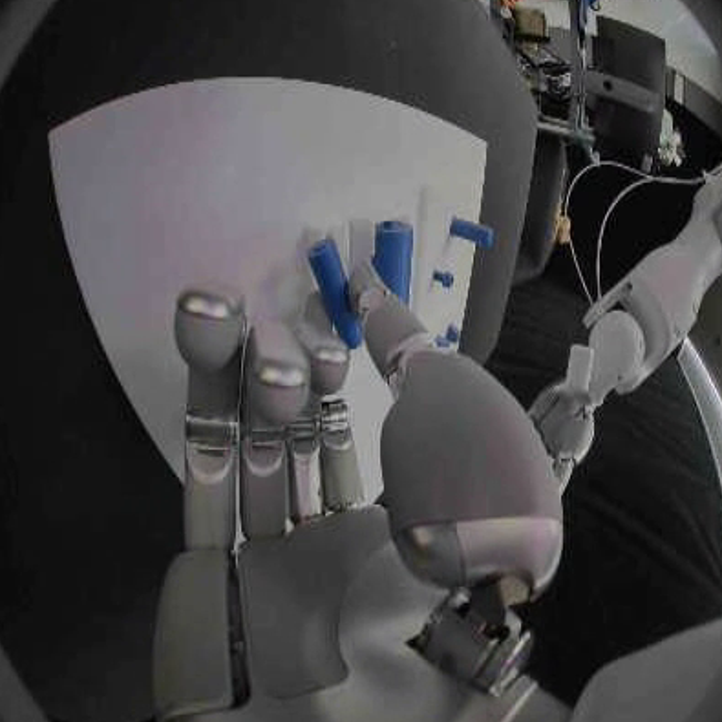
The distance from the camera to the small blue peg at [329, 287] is 5 in.
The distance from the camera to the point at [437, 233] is 8 in.
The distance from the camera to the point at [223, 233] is 4 in.
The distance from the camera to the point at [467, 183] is 9 in.
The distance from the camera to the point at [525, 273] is 46 in.
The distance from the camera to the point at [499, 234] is 16 in.
